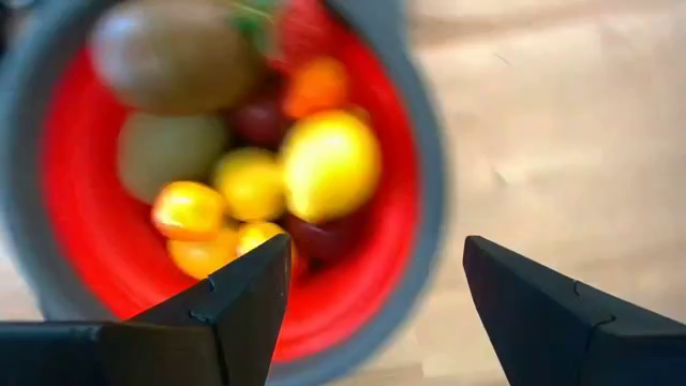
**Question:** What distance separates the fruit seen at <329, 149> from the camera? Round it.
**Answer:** 15 cm

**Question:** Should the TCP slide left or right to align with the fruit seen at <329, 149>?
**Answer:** Left

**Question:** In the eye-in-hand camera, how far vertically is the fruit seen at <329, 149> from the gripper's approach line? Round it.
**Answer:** 2 cm up

